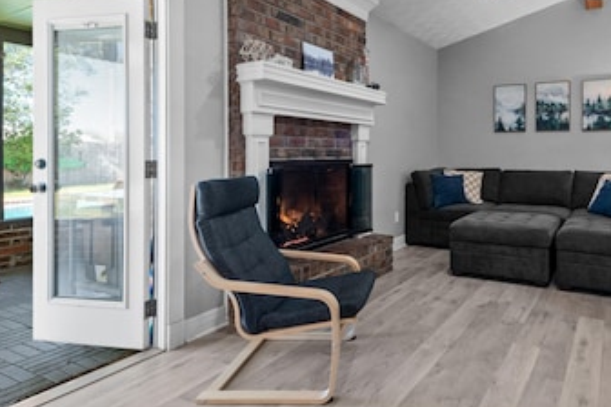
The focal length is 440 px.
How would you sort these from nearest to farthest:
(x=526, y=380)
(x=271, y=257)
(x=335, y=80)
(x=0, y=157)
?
(x=526, y=380), (x=271, y=257), (x=335, y=80), (x=0, y=157)

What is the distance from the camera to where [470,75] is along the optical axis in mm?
5484

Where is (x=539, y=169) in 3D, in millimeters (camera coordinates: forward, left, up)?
(5055, -2985, 406)

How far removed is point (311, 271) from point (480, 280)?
1.51m

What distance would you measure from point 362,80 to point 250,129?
1.44m

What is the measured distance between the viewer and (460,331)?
107 inches

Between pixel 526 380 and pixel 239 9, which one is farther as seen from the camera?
pixel 239 9

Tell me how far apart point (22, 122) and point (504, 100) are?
5.22 metres

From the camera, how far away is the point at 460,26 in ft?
16.4

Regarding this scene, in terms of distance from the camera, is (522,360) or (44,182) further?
(44,182)

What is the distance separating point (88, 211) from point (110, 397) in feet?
3.70

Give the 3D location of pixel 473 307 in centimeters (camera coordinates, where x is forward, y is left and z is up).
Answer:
(308, -123, -75)

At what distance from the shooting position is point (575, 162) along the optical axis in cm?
479

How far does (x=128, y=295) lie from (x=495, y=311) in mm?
2310

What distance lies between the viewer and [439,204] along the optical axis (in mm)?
4936

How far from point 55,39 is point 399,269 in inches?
123

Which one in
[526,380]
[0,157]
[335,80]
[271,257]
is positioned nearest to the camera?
[526,380]

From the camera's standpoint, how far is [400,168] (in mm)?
5118

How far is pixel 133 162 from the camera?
284cm

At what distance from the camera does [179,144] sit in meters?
2.83

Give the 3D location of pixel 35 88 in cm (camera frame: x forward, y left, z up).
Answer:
(305, 154, 73)

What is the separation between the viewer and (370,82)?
13.9 feet

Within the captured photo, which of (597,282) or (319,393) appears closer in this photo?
(319,393)
